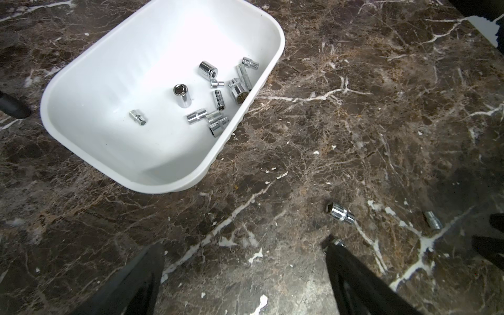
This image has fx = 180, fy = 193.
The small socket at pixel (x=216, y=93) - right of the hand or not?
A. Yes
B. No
B
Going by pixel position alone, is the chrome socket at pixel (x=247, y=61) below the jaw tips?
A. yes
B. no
B
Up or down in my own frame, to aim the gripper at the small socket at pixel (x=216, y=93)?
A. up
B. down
A
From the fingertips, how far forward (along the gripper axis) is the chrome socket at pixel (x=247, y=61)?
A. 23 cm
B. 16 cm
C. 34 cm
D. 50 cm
A
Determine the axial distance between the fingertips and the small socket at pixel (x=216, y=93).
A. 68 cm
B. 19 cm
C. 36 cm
B
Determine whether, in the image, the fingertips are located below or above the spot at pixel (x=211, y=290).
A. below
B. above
B
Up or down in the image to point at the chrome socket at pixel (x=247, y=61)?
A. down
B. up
B
